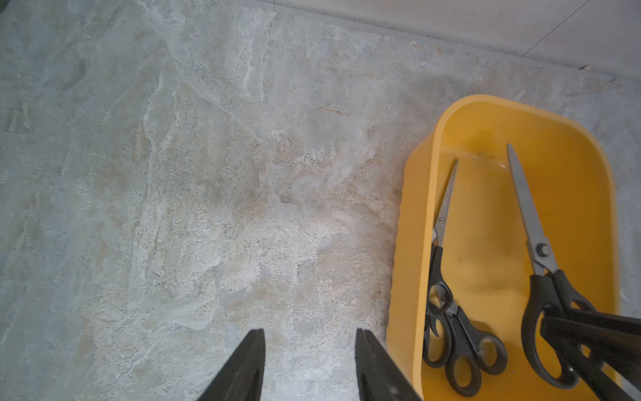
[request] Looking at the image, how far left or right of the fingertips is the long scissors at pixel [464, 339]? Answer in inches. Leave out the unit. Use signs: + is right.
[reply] 5.5
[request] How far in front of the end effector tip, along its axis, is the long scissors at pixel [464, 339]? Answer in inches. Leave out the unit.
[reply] 2.8
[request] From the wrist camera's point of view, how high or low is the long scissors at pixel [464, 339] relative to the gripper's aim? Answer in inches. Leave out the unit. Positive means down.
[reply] 4.2
